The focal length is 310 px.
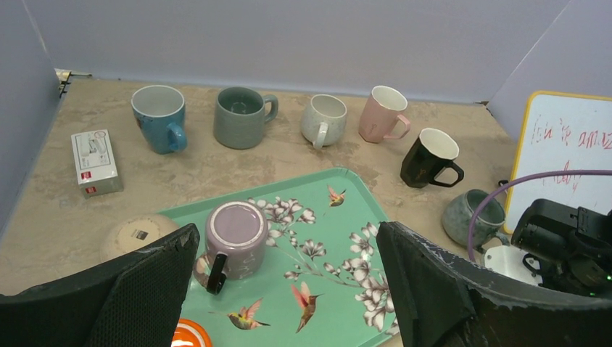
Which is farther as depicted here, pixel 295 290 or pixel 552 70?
pixel 552 70

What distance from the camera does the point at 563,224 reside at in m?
0.348

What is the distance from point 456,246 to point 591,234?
0.851 feet

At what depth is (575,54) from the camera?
2.561 feet

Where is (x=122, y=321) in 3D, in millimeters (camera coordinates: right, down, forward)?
(-52, 42, 88)

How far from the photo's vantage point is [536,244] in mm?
366

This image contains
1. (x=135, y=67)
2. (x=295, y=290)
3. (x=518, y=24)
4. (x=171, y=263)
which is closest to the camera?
(x=171, y=263)

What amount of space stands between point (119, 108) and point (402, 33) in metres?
0.665

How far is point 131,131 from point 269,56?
34.7 centimetres

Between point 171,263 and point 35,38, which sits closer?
point 171,263

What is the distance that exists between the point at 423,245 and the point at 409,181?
57.1 cm

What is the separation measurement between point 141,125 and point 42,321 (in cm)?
51.4

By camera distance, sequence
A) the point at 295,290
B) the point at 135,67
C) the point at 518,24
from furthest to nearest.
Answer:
the point at 518,24 → the point at 135,67 → the point at 295,290

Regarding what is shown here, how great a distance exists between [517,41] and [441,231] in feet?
2.073

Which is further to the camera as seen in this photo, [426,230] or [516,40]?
[516,40]

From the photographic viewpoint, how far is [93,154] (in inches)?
19.84

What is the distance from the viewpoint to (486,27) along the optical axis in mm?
799

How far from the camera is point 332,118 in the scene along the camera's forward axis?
0.615 meters

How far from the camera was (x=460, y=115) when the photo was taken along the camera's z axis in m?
0.905

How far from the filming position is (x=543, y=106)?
0.567 meters

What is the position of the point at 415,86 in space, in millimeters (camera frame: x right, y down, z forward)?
(319, -255, 904)

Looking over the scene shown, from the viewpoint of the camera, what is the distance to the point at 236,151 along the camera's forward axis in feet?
2.046

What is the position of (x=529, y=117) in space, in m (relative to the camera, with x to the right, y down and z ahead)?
(0.414, -0.104, 0.565)
